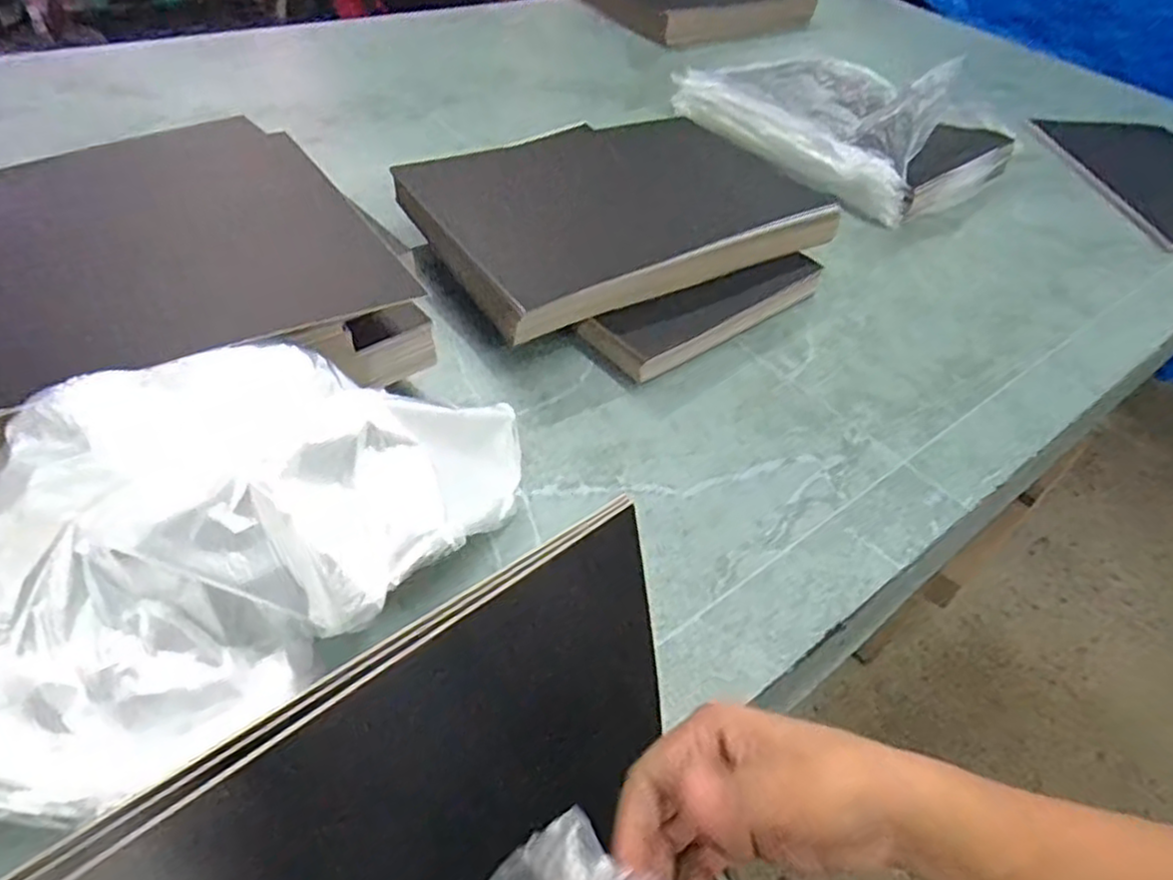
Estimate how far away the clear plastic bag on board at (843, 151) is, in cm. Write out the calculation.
Edge pixels: (713, 131), (1008, 134)
Physical span ≈ 37.4 cm
Apparent span = sqrt((1008 - 713)^2 + (134 - 131)^2) = 295 px
Focal length ≈ 730 px
Distance = focal length * physical span / apparent span = 730 * 37.4 / 295 = 92.5 cm
